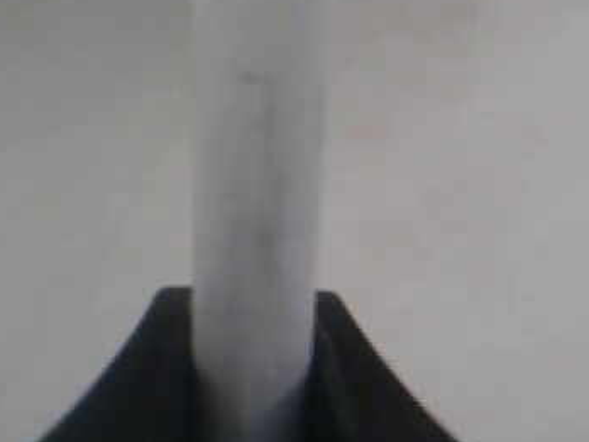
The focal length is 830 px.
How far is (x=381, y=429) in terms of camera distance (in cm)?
8.4

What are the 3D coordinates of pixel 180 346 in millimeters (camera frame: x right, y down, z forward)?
(-13, 14, 98)

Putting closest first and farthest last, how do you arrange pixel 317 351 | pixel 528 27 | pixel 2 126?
1. pixel 317 351
2. pixel 528 27
3. pixel 2 126

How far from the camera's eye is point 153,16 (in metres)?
0.25

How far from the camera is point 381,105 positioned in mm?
251

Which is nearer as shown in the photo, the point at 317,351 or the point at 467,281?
the point at 317,351

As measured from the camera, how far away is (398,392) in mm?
92

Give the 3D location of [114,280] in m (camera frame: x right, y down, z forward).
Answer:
(-0.060, 0.020, 0.280)

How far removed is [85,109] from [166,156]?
3.0 centimetres

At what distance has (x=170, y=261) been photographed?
0.903 feet

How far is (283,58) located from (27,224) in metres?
0.22

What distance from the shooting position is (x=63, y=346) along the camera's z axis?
29.0cm

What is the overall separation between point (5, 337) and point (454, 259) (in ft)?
0.51

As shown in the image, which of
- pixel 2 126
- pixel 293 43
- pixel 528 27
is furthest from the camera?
pixel 2 126

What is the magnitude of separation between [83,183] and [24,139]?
0.95 inches

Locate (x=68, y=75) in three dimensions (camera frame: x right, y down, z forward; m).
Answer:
(-0.072, -0.046, 0.258)

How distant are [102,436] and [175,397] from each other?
0.01m

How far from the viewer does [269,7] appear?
7.2 centimetres

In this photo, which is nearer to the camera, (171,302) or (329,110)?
(171,302)

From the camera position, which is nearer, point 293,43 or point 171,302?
point 293,43

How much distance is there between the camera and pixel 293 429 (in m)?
0.10

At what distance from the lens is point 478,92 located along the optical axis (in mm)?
247

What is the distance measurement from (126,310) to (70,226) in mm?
34
